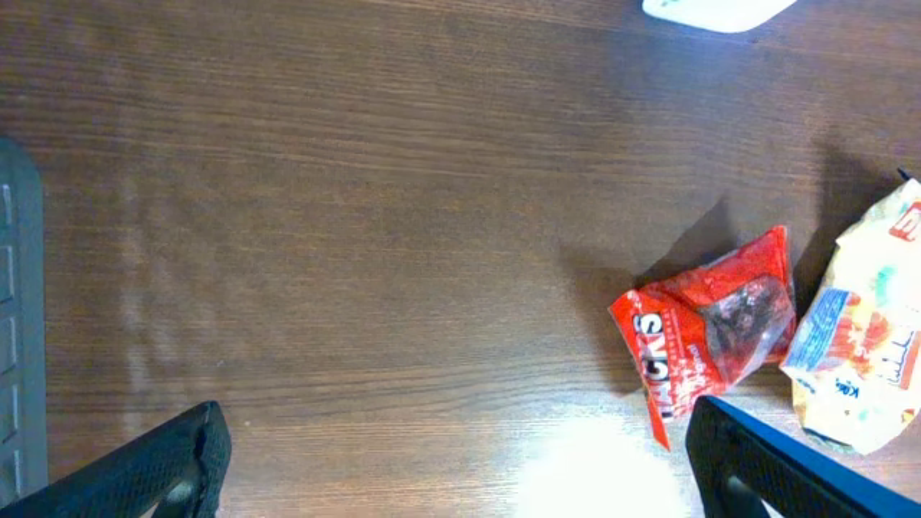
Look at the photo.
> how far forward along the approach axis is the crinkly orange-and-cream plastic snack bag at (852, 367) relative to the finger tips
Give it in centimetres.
The forward distance from the fingertips along the gripper's pointing direction to the crinkly orange-and-cream plastic snack bag at (852, 367) is 18.7 centimetres.
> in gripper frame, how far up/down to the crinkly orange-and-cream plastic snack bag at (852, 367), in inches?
In the end effector's frame, the vertical correction needed to align with the crinkly orange-and-cream plastic snack bag at (852, 367) is 5.4 inches down.
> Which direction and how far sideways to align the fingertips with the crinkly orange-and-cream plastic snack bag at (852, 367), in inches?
The arm's lateral step to align the jaws with the crinkly orange-and-cream plastic snack bag at (852, 367) is 10.7 inches to the right.
